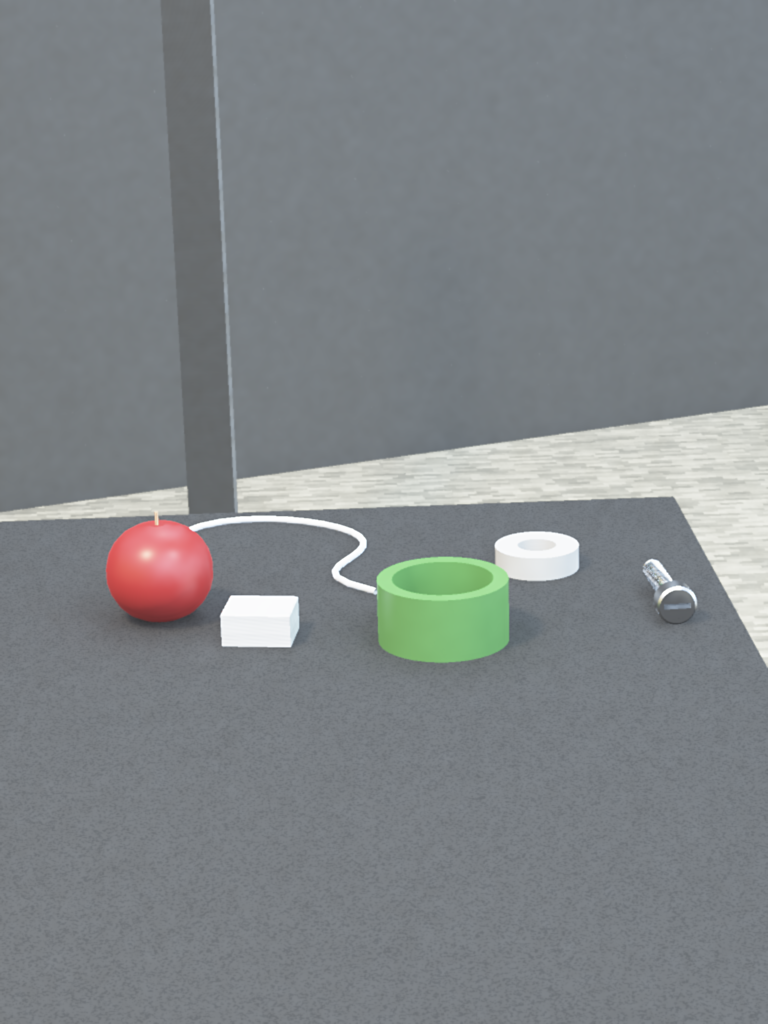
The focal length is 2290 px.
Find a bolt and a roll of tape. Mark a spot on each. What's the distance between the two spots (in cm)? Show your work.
Bolt: at (670, 594), depth ≈ 172.3 cm
Roll of tape: at (443, 609), depth ≈ 165.8 cm
Difference in the image plane ≈ 17.3 cm
Depth difference = 172.3 - 165.8 = 6.5 cm
Total distance = √(difference in the image plane² + depth difference²) = √(17.3² + 6.5²) = 18.5 cm
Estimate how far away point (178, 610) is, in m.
1.743
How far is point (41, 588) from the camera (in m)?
1.851
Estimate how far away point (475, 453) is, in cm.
480.7
